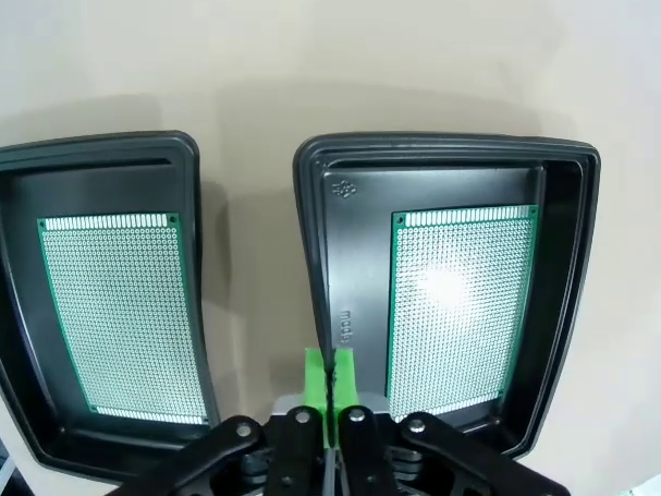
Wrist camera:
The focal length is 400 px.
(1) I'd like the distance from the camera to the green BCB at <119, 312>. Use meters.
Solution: around 0.174 m
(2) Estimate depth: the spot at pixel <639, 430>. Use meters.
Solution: around 0.272 m
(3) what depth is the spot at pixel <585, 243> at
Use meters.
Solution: around 0.159 m
